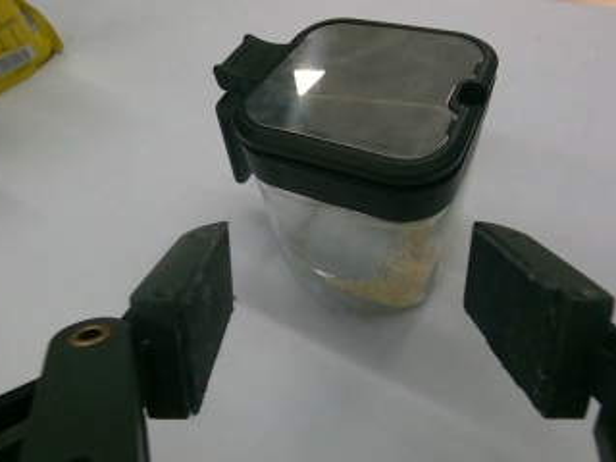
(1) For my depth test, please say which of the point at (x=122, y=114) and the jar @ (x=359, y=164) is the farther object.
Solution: The point at (x=122, y=114).
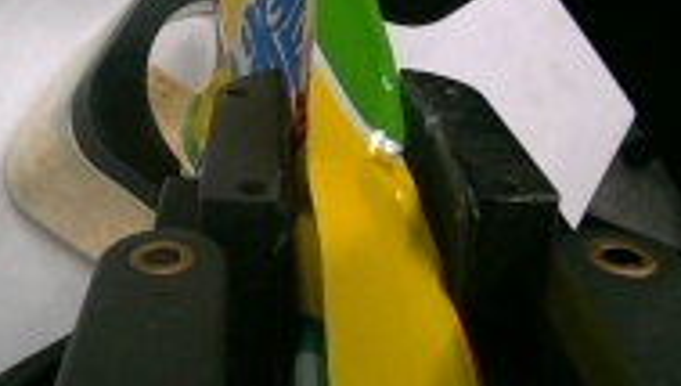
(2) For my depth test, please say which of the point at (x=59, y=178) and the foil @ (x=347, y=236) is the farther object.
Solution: The point at (x=59, y=178).
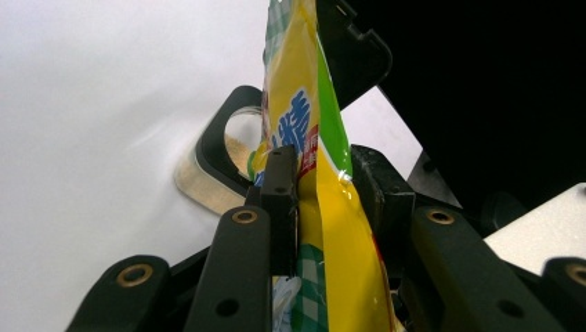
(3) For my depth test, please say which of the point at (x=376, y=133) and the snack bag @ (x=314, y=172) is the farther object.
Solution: The point at (x=376, y=133).
